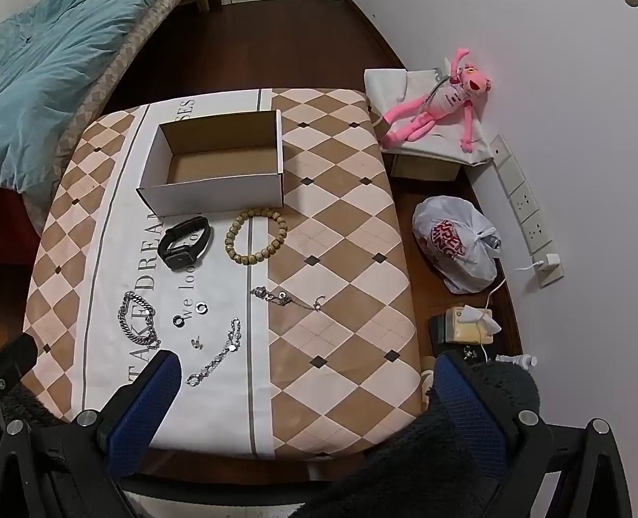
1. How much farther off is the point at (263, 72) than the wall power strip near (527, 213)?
22.0 inches
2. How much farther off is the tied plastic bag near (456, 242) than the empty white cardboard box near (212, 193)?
13.8 inches
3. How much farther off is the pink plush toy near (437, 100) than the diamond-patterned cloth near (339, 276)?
16.9 inches
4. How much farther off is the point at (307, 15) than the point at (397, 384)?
48.9 inches
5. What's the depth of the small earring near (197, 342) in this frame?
12.3 inches
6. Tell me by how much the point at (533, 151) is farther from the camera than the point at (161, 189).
10.5 inches
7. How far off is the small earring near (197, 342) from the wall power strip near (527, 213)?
31.3 inches
